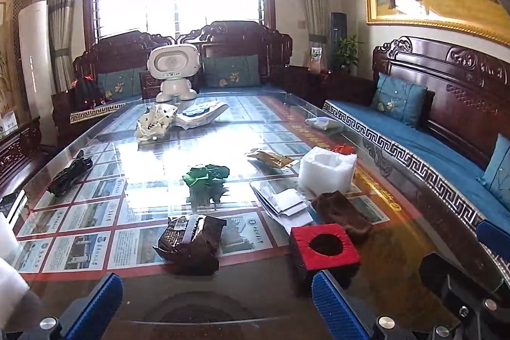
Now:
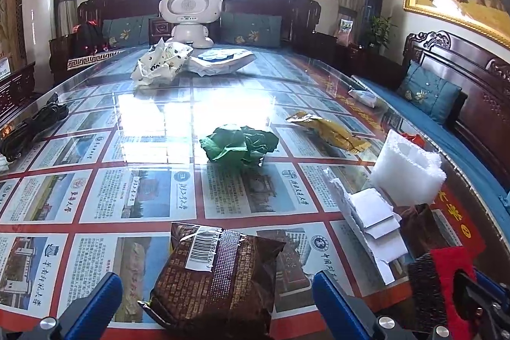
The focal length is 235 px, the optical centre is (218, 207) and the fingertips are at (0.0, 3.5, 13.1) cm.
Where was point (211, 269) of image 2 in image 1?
[184, 230]
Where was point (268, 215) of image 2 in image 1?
[221, 211]
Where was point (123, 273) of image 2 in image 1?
[144, 243]
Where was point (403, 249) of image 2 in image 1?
[309, 219]
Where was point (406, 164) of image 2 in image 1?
[318, 168]
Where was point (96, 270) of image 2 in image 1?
[129, 244]
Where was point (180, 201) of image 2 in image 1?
[173, 210]
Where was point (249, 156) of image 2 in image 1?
[210, 181]
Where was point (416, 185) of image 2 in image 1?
[329, 180]
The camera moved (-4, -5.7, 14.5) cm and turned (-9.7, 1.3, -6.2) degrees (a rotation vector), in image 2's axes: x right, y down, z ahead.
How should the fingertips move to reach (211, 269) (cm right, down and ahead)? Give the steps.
Match in image 1: (184, 230)
Lens distortion: small
With the camera's turn undone = (184, 230) rotated by (9.7, -1.3, 6.2) degrees = (178, 186)
Parallax in y = 186 - 269 = -83 px
Pixels from centre = 186 - 207 = -21 px
Depth = (focal length * move down - pixels from centre * move ahead) / parallax = (235 * (-5.7) - (-21) * 14.5) / (-83) = (-1339.5 - (-304.5)) / (-83) = -1035 / (-83) = 12.5 cm
Right of the camera = (x - centre x) * depth / focal length = (211 - 218) * 12.5 / 235 = -0.4 cm
Down from the camera = (y - centre y) * depth / focal length = (269 - 207) * 12.5 / 235 = 3.3 cm
Offset = (right, down, depth) - fingertips = (-0.4, 3.3, 12.5) - (0.0, 3.5, 13.1) = (-0.4, -0.2, -0.6) cm
If I closed now, would that point be between the fingertips? yes
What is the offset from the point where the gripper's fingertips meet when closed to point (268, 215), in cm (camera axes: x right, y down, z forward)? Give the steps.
Match in image 1: (221, 211)
Lens distortion: small
With the camera's turn undone = (221, 211) rotated by (9.7, -1.3, 6.2) degrees = (217, 171)
Parallax in x = 217 - 268 = -51 px
Pixels from centre = 217 - 218 = -1 px
Depth = (focal length * move right - pixels from centre * move ahead) / parallax = (235 * (-4) - (-1) * 14.5) / (-51) = (-940 - (-14.5)) / (-51) = -925.5 / (-51) = 18.1 cm
Right of the camera = (x - centre x) * depth / focal length = (268 - 218) * 18.1 / 235 = 3.9 cm
Down from the camera = (y - centre y) * depth / focal length = (215 - 207) * 18.1 / 235 = 0.6 cm
Offset = (right, down, depth) - fingertips = (3.9, 0.6, 18.1) - (0.0, 3.5, 13.1) = (3.9, -2.9, 5.0) cm
If I closed now, would that point be between the fingertips? no
